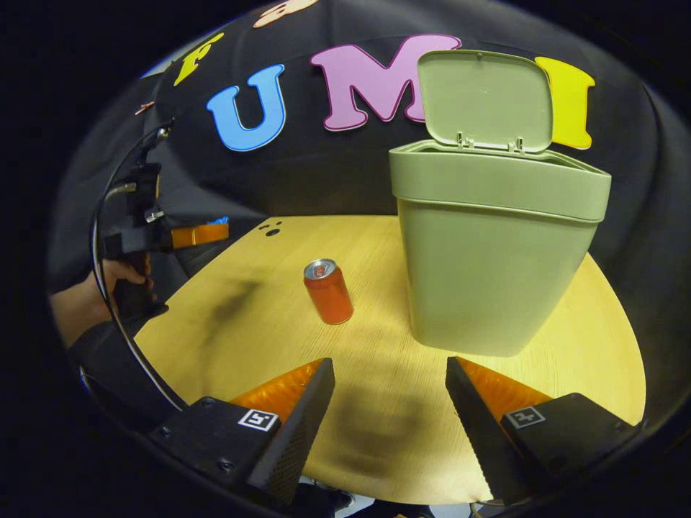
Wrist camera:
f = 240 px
[request] Which of the two, the spot at pixel 359,406 or the spot at pixel 553,180, is further from the camera?
[reply] the spot at pixel 359,406
[request] Which of the two, the spot at pixel 253,372 or the spot at pixel 263,313, is further from the camera?
[reply] the spot at pixel 263,313
[request] Which of the two, the spot at pixel 537,409 or the spot at pixel 479,299, is further from the camera?
[reply] the spot at pixel 479,299
[request] Depth reading at the spot at pixel 463,156, in cm?
[reply] about 13 centimetres
[request] Estimate the true distance between the spot at pixel 553,180 and the spot at pixel 479,299. In cm, please.
[reply] about 15 centimetres
